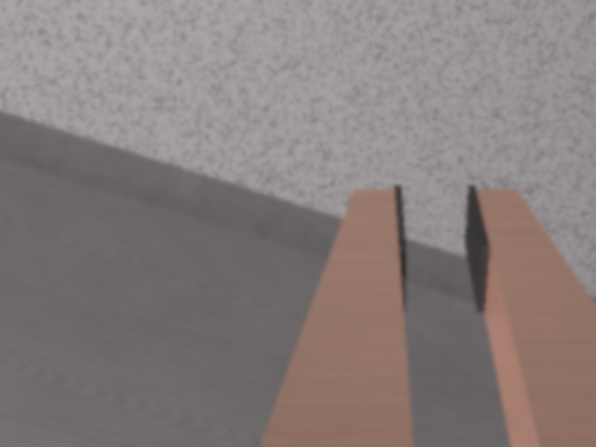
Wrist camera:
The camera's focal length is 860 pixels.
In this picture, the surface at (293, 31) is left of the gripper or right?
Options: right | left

left

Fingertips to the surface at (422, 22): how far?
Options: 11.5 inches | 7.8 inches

11.5 inches

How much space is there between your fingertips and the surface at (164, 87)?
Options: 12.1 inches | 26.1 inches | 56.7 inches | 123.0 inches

12.1 inches

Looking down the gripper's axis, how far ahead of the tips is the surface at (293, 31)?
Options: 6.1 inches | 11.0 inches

11.0 inches

